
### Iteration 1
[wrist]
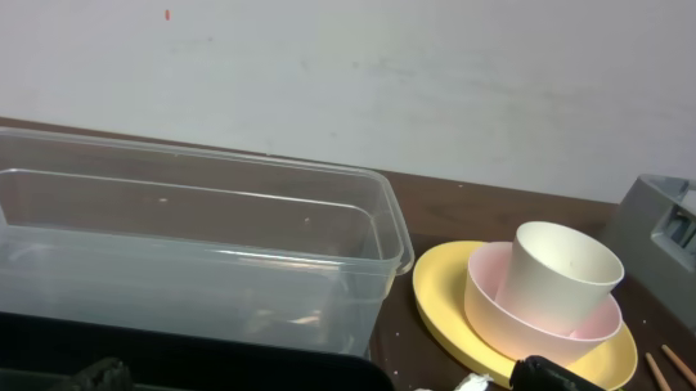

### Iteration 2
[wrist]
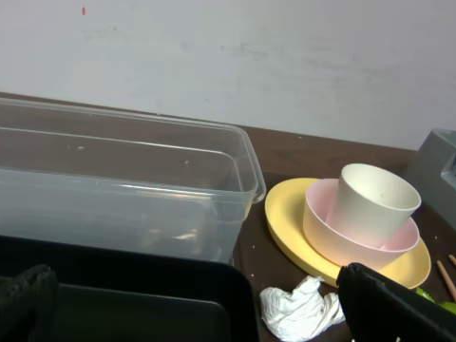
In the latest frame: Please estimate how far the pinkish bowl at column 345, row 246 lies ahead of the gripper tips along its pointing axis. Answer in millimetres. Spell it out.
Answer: one hundred sixty-seven millimetres
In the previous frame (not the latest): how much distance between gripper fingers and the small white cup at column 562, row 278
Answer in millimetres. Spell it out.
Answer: two hundred forty-seven millimetres
